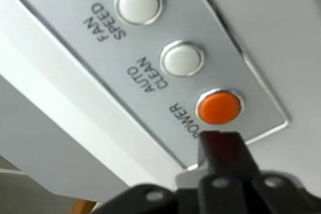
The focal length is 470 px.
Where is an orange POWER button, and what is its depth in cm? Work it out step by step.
Position in the image: (218, 107)
Edges: (196, 107), (243, 107)
Span in pixels = 243 - 196 = 47 px
Actual span ≈ 1.7 cm
Distance = focal length · actual span / span in pixels = 470 · 1.7 / 47 = 17.0 cm
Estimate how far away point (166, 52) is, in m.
0.15
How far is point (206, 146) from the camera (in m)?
0.16
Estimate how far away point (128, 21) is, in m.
0.14
